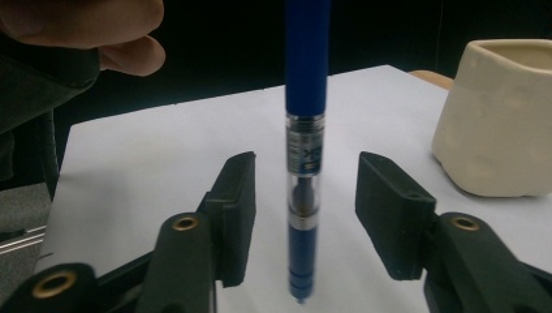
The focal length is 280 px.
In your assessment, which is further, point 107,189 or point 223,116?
point 223,116

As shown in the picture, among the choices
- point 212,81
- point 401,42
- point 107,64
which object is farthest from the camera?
point 401,42

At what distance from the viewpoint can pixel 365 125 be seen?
1.118 feet

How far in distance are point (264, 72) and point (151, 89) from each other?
0.438 meters

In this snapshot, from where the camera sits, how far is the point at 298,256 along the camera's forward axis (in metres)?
0.091

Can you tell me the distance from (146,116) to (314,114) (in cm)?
34.2

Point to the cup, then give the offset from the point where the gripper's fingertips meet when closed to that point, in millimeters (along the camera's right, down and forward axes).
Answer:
(497, 118), offset (146, -33, 83)

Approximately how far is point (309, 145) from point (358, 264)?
0.145 metres

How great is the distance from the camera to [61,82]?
0.120 meters

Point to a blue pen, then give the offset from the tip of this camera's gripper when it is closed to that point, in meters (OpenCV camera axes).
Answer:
[306, 98], offset (-0.002, -0.019, -0.049)

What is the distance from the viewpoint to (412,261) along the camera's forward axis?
0.074 metres

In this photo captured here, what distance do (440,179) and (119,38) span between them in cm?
26.7

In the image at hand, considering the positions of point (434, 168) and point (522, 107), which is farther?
point (434, 168)

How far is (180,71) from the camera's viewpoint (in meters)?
1.014

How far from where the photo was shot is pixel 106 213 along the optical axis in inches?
8.75

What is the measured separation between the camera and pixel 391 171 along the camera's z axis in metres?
0.084

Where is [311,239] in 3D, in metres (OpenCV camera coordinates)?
(0.011, 0.026, 0.089)

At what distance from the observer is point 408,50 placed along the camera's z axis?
130.8 centimetres

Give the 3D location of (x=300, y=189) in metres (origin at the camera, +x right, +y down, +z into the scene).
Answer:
(0.007, 0.009, 0.078)
